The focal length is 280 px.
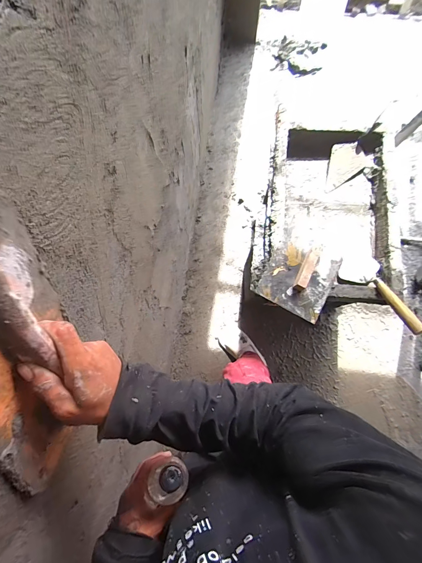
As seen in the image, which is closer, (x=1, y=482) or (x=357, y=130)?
(x=1, y=482)

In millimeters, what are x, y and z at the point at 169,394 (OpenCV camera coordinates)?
(-51, 141, 353)

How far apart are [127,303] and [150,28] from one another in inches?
21.88

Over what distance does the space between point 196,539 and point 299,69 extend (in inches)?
88.86

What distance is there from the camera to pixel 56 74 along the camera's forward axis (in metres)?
0.302

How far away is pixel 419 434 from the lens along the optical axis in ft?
4.541

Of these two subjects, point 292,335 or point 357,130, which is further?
point 292,335

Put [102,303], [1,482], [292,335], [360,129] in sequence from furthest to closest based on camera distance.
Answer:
[292,335] > [360,129] > [102,303] > [1,482]

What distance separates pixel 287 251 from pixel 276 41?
5.444 ft

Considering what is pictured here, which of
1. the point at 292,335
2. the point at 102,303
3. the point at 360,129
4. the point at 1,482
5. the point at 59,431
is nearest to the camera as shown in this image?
the point at 1,482

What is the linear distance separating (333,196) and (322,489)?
110.9cm

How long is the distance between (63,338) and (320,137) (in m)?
1.223

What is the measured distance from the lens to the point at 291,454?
1.095ft

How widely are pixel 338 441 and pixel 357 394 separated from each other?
52.04 inches

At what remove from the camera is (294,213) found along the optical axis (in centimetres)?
114.0

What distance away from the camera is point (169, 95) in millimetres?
747

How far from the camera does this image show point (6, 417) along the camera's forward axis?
0.278m

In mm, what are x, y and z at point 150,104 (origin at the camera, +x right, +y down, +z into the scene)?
(-131, -383, 617)

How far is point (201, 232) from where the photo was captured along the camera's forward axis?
1.611m

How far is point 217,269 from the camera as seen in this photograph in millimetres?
1575

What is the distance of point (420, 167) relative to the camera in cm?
161.5

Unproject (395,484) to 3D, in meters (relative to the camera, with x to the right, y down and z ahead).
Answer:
(0.147, 0.162, 0.227)

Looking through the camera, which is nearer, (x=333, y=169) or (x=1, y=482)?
(x=1, y=482)
